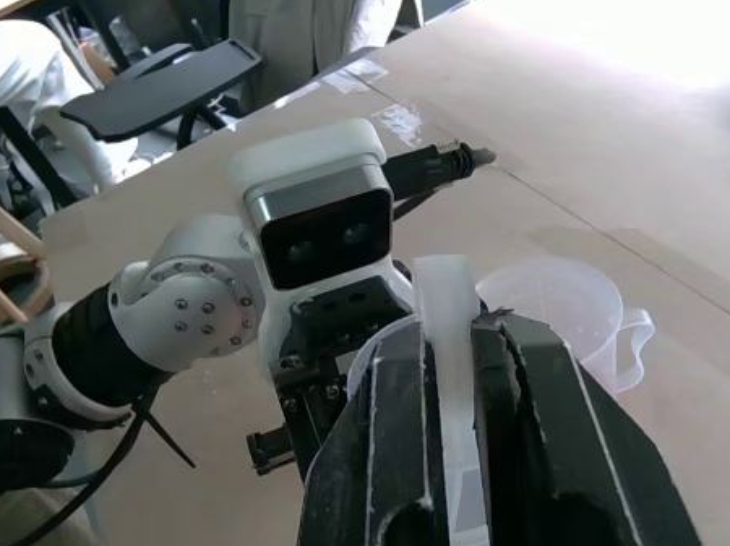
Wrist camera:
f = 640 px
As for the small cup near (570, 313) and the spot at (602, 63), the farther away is the spot at (602, 63).
